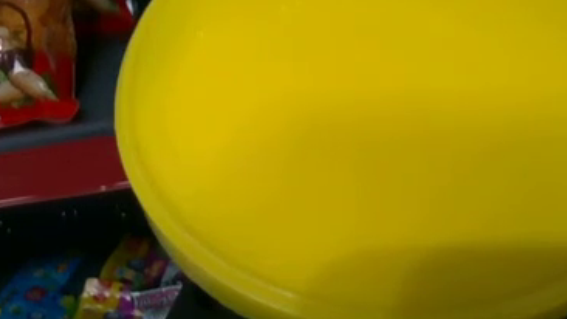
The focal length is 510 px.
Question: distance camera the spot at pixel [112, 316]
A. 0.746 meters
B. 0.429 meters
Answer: A. 0.746 meters

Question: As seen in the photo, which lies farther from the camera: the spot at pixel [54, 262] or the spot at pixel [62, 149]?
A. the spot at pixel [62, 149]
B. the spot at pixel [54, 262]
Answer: B. the spot at pixel [54, 262]

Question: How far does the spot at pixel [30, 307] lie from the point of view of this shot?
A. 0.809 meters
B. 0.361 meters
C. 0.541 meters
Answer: A. 0.809 meters

